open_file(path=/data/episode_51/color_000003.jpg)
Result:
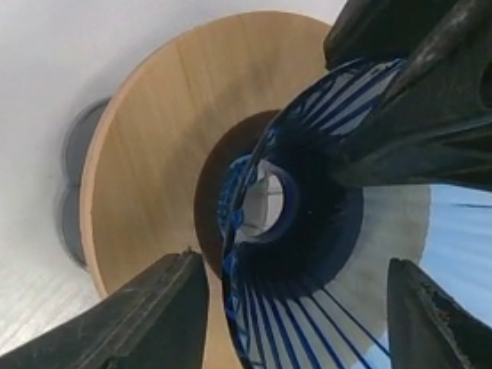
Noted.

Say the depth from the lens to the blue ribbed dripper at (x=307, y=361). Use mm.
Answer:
187
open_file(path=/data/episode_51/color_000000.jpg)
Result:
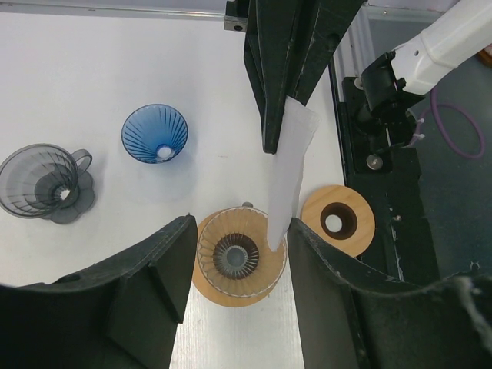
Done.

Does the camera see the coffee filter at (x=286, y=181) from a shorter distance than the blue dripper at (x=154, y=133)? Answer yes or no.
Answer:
yes
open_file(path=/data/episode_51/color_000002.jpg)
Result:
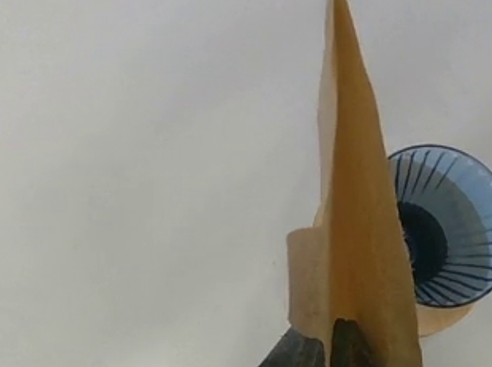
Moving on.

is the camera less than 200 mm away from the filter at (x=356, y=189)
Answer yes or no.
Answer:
yes
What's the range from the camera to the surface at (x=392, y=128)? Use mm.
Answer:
533
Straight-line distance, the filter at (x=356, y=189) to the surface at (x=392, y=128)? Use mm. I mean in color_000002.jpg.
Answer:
418
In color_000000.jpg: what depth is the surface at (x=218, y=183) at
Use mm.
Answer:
504
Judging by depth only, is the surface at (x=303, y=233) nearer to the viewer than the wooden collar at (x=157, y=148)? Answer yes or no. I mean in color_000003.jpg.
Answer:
no
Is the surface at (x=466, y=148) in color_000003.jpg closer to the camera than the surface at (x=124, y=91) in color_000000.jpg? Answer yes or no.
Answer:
yes
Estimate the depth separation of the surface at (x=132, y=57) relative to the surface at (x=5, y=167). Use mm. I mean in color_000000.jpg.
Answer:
160
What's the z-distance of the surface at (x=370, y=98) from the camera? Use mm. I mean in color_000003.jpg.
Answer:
179
